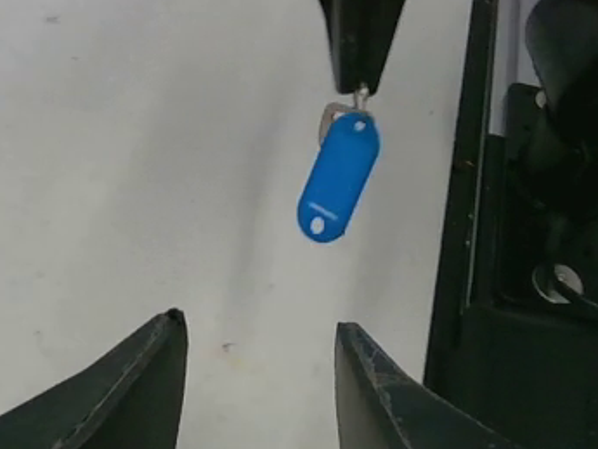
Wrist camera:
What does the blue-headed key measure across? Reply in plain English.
The real-world width of the blue-headed key is close to 2 cm.

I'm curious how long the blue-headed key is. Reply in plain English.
The true length of the blue-headed key, not its pixel size, is 5 cm.

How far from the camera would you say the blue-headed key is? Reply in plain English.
The scene depth at the blue-headed key is 24 cm.

